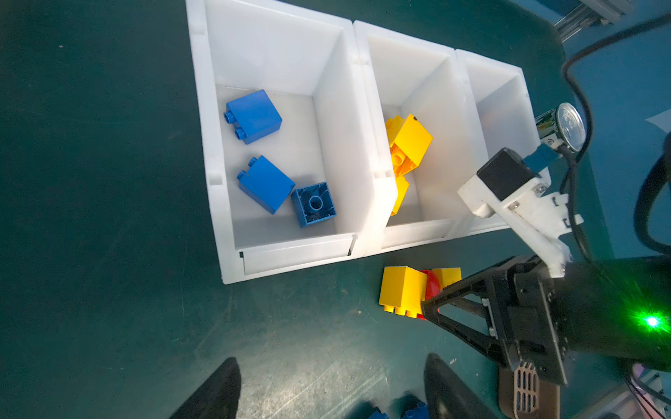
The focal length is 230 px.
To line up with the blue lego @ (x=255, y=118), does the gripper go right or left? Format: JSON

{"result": "left"}

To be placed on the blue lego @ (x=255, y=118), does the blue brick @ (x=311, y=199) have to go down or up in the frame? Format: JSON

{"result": "up"}

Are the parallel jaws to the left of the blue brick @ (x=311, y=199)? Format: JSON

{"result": false}

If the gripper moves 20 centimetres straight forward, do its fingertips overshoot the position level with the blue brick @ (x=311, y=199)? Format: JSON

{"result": true}

